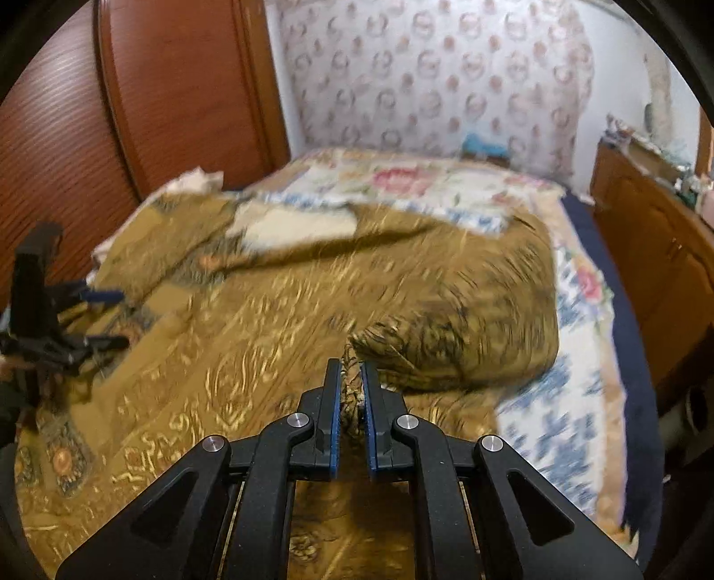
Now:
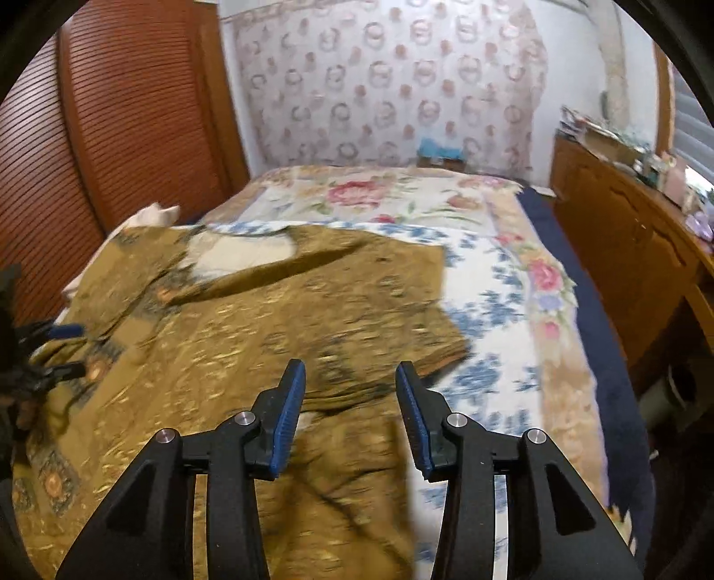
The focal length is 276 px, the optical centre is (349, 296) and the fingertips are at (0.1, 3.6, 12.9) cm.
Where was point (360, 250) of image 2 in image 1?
[429, 234]
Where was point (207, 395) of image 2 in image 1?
[257, 377]
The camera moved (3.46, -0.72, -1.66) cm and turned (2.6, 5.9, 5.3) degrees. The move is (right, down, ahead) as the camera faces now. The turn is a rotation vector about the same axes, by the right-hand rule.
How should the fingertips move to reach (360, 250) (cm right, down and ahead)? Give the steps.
Same point in image 1: (429, 234)
Lens distortion: too large to triangulate
Depth by eye ≈ 29.3 cm
Right of the camera = (x − centre x) × depth / focal length = (360 − 349) × 29.3 / 276 = 1.2 cm
Down from the camera = (y − centre y) × depth / focal length = (250 − 296) × 29.3 / 276 = -4.9 cm
From the fingertips = (right, down, depth) − fingertips = (1.2, -4.9, 29.3) − (0.1, 3.6, 12.9) = (1.1, -8.5, 16.4) cm
Would closing now pinch that exact spot? no
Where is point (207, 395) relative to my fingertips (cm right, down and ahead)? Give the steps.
Same point in image 1: (257, 377)
Lens distortion: too large to triangulate
Depth by eye ≈ 18.2 cm
Right of the camera ≈ -11.0 cm
Down from the camera ≈ 7.7 cm
From the fingertips = (right, down, depth) − fingertips = (-11.0, 7.7, 18.2) − (0.1, 3.6, 12.9) = (-11.1, 4.1, 5.3) cm
Would closing now pinch that exact spot? no
